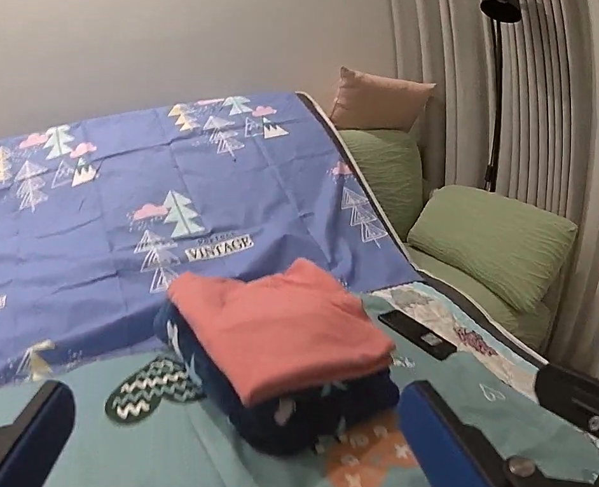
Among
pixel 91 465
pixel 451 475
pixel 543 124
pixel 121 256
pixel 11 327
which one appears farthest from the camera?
pixel 543 124

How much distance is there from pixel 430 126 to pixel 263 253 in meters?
0.974

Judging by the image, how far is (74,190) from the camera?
3.040ft

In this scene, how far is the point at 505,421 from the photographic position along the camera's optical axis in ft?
1.385

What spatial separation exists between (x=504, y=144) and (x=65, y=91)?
147.2 cm

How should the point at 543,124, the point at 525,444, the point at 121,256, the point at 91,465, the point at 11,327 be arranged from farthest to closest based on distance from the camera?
the point at 543,124 → the point at 121,256 → the point at 11,327 → the point at 525,444 → the point at 91,465

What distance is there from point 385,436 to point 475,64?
1344mm

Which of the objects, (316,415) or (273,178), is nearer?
(316,415)

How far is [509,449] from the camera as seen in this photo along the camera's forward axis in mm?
362

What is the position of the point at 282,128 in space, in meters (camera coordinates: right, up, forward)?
(-0.050, 0.382, 1.261)

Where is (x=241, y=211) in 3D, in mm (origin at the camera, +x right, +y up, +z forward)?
(-153, 87, 1035)

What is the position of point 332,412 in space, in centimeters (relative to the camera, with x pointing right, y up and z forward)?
(3.9, -17.8, 38.8)

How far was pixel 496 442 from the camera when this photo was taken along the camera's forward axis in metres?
0.375

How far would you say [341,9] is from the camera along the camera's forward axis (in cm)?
140.7

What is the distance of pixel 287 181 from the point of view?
1146mm

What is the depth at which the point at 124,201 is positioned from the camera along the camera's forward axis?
94.3 centimetres

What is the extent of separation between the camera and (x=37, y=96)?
98.4 cm

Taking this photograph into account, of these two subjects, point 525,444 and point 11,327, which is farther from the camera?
point 11,327

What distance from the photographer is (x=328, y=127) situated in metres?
1.321

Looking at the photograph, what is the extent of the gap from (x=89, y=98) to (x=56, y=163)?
10.66 inches

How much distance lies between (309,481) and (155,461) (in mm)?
160

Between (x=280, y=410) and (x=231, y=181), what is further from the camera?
(x=231, y=181)

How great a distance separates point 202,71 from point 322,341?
1.155 meters
